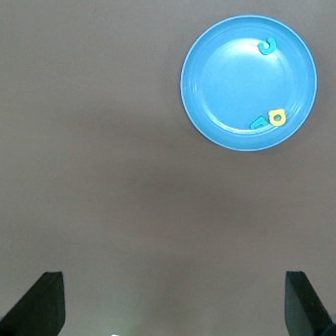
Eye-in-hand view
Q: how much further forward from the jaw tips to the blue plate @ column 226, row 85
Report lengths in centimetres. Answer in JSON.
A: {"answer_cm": 41.3}
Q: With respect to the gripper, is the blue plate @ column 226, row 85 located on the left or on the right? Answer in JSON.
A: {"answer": "right"}
